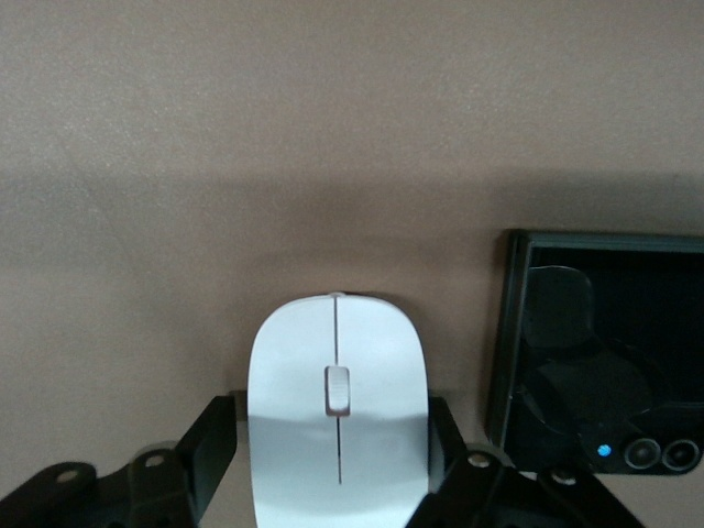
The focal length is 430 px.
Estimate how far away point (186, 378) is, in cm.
14.8
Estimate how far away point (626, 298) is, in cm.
13.3
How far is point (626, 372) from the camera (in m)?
0.138
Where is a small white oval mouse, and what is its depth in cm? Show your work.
Position in the image: (338, 387)
Opposite edges: (248, 410), (427, 410)
Span in the image = 427 - 248 = 179 px
Physical span ≈ 5.5 cm
Depth = focal length · physical span / span in the image = 430 · 5.5 / 179 = 13.2 cm
